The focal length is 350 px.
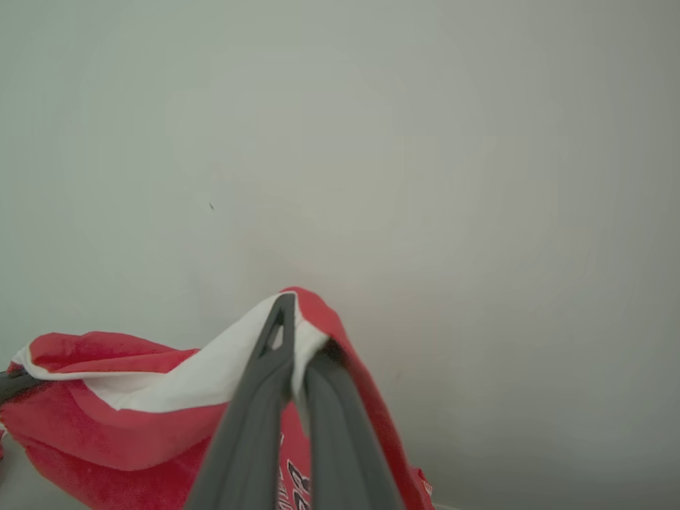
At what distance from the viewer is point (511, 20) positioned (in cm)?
22.3

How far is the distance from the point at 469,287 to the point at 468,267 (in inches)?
0.80

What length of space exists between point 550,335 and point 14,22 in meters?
0.643

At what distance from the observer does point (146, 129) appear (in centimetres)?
35.8

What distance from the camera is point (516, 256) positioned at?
0.294 metres

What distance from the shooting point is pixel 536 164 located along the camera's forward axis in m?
0.257

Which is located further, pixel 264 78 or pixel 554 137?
pixel 264 78

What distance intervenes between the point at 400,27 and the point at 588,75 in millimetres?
121

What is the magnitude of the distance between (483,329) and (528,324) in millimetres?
37

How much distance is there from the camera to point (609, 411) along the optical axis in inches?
13.20

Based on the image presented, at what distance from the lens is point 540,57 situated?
0.228 m

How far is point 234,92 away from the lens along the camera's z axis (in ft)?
1.004

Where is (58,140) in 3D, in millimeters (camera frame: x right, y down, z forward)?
(-368, -151, 411)

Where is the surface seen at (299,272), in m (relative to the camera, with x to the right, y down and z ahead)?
(-0.045, 0.019, 0.382)

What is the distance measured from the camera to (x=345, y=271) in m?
0.359

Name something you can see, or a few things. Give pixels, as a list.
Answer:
- garment (132,424)

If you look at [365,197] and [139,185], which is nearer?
[365,197]
